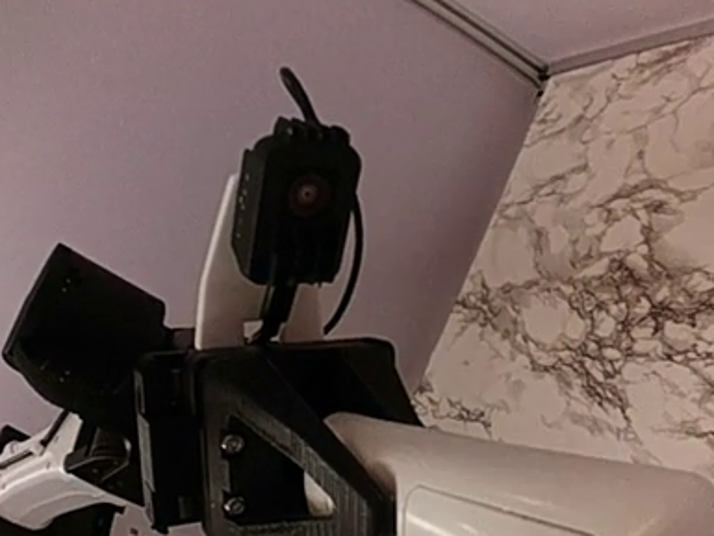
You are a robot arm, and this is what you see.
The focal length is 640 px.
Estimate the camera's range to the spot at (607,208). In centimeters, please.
The camera is 63.6 cm from the spot at (607,208).
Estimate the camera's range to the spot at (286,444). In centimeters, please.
It's roughly 17.4 cm from the lens.
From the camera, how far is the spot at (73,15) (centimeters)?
Close to 73.5 cm.
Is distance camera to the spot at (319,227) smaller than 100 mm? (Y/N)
N.
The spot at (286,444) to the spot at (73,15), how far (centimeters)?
That's roughly 76.1 cm.
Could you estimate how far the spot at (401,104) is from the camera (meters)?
0.887 m or so.
